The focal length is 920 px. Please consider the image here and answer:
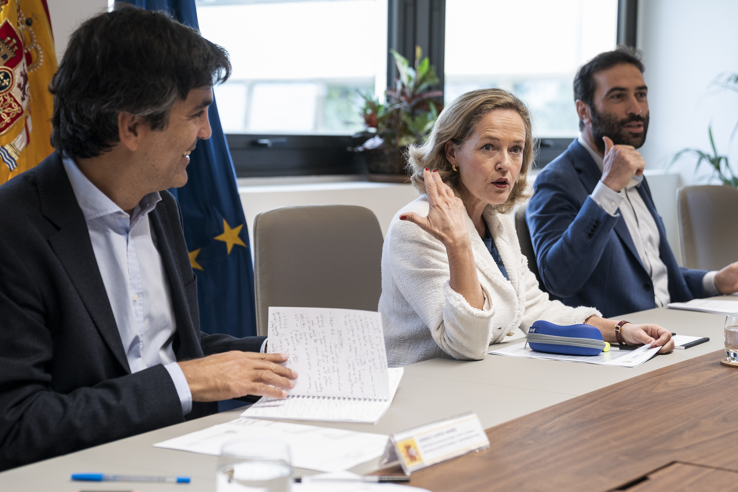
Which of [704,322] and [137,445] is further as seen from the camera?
[704,322]

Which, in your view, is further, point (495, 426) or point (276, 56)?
point (276, 56)

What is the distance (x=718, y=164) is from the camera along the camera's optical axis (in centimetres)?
494

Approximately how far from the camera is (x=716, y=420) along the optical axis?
135 cm

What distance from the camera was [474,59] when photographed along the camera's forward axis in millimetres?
4874

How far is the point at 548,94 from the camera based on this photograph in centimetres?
532

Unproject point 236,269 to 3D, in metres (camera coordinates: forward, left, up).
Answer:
(2.95, 0.42, -0.07)

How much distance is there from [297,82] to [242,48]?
0.32 m

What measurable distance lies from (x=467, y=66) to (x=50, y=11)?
2.55 metres

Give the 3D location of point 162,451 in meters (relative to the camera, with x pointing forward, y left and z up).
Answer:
(1.20, 0.27, -0.27)

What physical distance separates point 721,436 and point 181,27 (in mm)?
1052

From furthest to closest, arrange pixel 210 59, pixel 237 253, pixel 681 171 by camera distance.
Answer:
pixel 681 171 > pixel 237 253 > pixel 210 59

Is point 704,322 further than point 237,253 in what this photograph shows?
No

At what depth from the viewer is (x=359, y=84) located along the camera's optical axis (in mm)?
4251

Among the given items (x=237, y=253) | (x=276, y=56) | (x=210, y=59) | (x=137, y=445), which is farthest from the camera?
(x=276, y=56)

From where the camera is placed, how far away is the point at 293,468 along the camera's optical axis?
1070mm

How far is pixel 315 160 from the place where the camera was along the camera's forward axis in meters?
4.09

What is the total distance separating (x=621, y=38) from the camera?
18.2 feet

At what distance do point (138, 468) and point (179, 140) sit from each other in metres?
0.62

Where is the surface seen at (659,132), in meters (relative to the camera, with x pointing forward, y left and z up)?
(5.62, -1.78, 0.70)

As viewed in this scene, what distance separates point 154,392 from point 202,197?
1615 mm

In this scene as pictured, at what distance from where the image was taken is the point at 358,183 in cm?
402

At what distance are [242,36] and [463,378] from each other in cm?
246
